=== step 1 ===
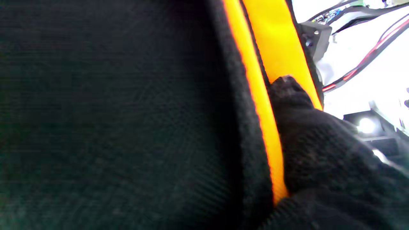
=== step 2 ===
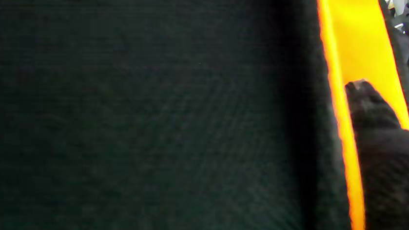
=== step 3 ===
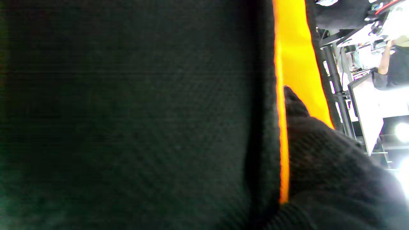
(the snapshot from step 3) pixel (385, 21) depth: 33.7 cm
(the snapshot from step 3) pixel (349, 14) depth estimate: 36.3 cm
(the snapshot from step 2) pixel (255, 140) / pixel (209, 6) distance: 4.8 cm
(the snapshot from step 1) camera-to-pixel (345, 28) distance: 73.8 cm
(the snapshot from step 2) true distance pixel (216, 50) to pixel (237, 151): 3.4 cm
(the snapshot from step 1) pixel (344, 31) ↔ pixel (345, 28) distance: 1.1 cm
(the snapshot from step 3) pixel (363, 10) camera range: 35.6 cm
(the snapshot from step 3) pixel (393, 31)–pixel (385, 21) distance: 2.7 cm
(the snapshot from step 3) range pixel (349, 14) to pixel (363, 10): 2.7 cm
